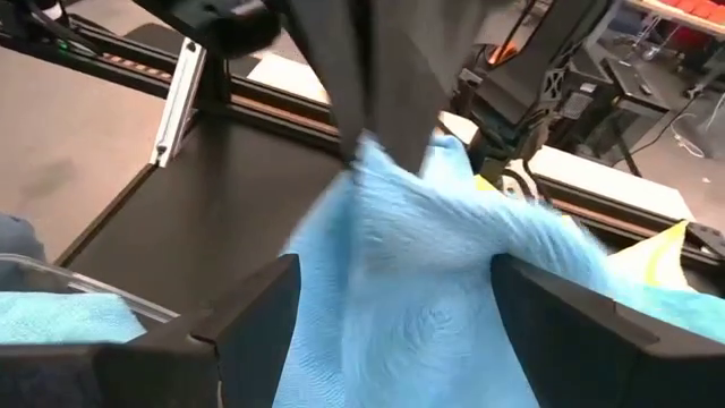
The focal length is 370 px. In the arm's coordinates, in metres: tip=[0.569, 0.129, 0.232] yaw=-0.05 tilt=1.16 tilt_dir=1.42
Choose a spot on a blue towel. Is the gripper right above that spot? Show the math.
Blue towel: pixel (401, 345)
Where the gripper would land: (400, 269)
Error right in the image ≈ 0.006 m
Error up in the image ≈ -0.013 m
Image right, in the arm's axes = (cos(yaw), sin(yaw)) = (cos(-0.05), sin(-0.05)) = (0.999, -0.050)
Image up, in the arm's axes = (-sin(yaw), cos(yaw)) = (0.050, 0.999)
Move = error right × image right + error up × image up = 0.006 × (0.999, -0.050) + (-0.013) × (0.050, 0.999) = (0.005, -0.013) m
New position = tip + move = (0.569, 0.129) + (0.005, -0.013) = (0.574, 0.116) m
Distance to move = √(0.005² + (-0.013)²) = 0.014 m
Lined up (within 0.02 m)? 0.014 < 0.02, so yes
